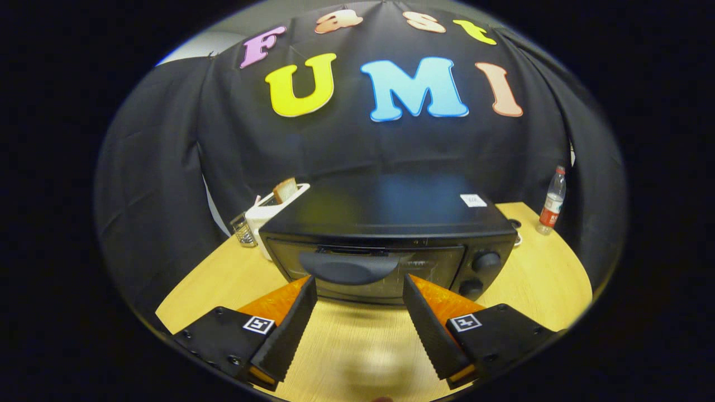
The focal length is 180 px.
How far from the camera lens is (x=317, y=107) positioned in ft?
1.853

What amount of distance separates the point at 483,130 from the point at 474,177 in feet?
0.698

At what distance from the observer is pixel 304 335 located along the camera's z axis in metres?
0.203

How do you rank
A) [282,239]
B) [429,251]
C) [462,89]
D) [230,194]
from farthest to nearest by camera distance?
[230,194] → [462,89] → [282,239] → [429,251]

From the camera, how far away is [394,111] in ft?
1.777

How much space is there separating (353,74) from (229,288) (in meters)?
0.840

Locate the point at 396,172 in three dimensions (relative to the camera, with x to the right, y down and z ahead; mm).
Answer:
(121, -149, 638)

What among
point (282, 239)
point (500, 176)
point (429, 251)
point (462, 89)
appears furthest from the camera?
point (500, 176)

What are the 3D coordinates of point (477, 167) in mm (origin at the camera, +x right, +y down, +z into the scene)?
(428, -176, 572)

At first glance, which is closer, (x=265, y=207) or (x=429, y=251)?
(x=429, y=251)

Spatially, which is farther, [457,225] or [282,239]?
[282,239]

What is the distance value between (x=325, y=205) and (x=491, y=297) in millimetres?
327

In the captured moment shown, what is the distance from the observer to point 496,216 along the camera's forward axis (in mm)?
178

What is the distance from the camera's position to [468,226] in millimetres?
169

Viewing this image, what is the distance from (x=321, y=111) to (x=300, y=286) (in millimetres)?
665

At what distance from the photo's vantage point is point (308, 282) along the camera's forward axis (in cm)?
12.8

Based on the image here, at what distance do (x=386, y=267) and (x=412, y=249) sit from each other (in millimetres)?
33

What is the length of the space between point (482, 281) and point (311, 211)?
0.841 feet

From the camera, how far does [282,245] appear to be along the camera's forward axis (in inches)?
8.12

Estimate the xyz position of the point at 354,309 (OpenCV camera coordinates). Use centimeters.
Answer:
(-1.2, 18.4, 25.0)

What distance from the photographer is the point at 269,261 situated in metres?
0.376

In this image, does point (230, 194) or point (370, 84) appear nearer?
point (370, 84)

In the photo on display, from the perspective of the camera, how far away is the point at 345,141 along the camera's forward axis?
61.4 cm
